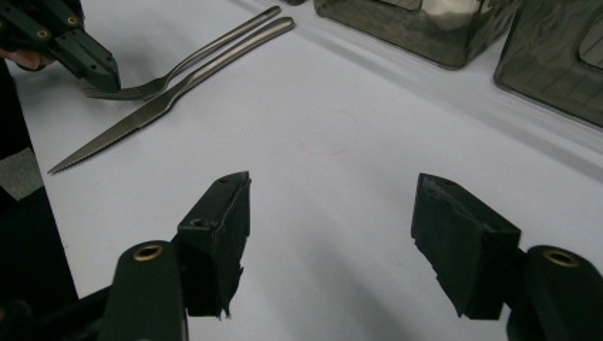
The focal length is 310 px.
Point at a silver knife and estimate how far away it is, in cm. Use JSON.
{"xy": [158, 105], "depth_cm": 24.6}
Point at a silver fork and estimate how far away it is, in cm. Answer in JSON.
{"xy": [145, 91], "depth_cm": 26.3}
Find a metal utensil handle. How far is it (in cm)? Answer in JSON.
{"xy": [181, 67], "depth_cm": 27.4}
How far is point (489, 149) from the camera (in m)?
0.168
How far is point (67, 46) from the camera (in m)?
0.206
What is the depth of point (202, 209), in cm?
7.5
